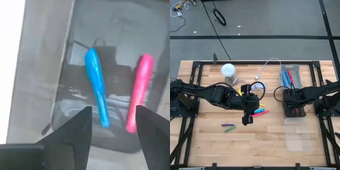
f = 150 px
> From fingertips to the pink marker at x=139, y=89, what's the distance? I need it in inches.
approx 2.7 inches
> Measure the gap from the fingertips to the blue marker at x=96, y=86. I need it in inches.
The blue marker at x=96, y=86 is 2.3 inches away.
